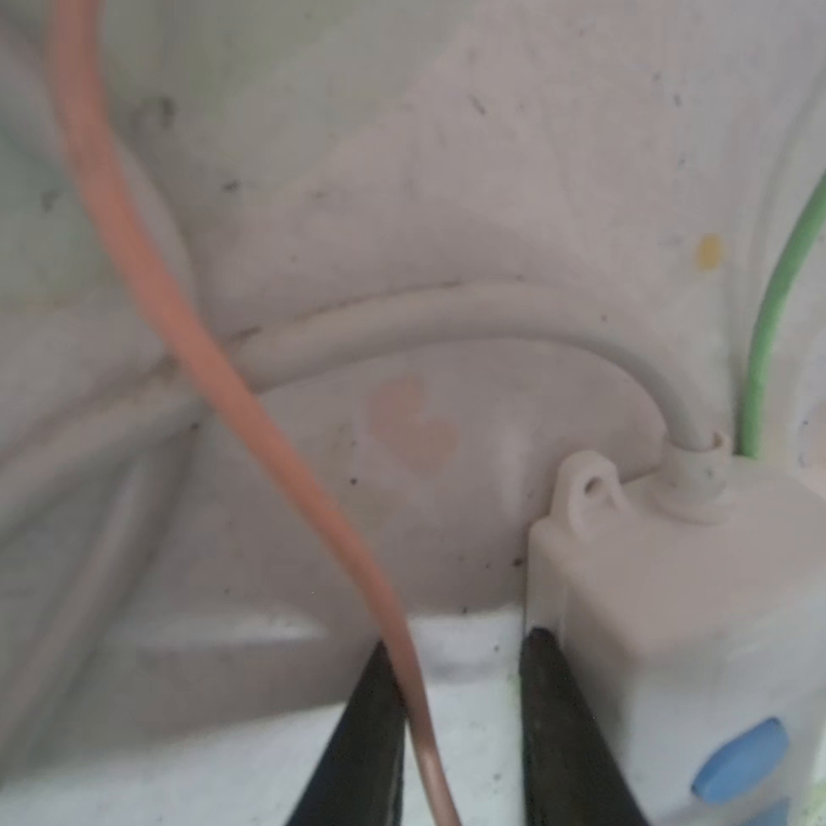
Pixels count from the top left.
(1) Compared with the white power strip, does the round blue switch have more room between it and the photo's bottom edge?
Solution: no
(2) Which way should the white power strip slide to get farther from the centre of the photo, right or left?
Solution: right
(3) Should an alarm that triggers when the round blue switch is left of the gripper in the camera view stay silent?
Solution: yes
(4) With a gradient filter shading the lower part of the frame, which of the white power strip or the round blue switch receives heavier shading?
Solution: the round blue switch
